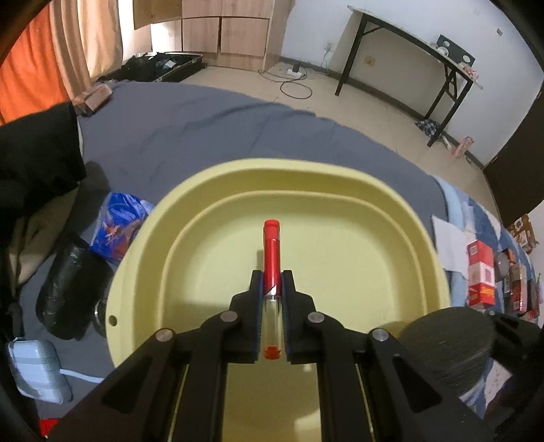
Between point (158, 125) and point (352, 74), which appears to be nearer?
point (158, 125)

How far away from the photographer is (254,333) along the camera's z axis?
2.84 inches

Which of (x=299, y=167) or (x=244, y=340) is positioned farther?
(x=299, y=167)

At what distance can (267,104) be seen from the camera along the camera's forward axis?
0.784 feet

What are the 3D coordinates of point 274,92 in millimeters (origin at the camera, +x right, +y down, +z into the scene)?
(39, -822, 1144)

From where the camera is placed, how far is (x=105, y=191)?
15.1 cm

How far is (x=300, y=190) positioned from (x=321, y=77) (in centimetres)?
175.4

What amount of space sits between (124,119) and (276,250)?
26.0cm

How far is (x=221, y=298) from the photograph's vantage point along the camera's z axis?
0.131 m

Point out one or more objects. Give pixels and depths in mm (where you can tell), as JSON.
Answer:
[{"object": "grey sheet", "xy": [203, 122], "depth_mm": 207}, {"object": "grey adapter", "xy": [37, 371]}, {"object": "pale yellow basin", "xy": [340, 190], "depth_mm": 158}, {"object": "foam cylinder", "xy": [448, 340]}, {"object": "blue bag", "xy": [118, 224], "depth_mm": 121}, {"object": "black wrapped roll", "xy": [71, 282]}]

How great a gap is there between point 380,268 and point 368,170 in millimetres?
117

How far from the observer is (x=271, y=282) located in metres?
0.113

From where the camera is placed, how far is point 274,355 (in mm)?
98

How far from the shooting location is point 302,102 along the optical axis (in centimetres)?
113.1

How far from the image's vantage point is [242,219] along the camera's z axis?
15.6 centimetres

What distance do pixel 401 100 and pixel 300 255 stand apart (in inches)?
80.12

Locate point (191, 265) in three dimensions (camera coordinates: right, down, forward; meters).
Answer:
(-0.053, 0.030, 0.135)
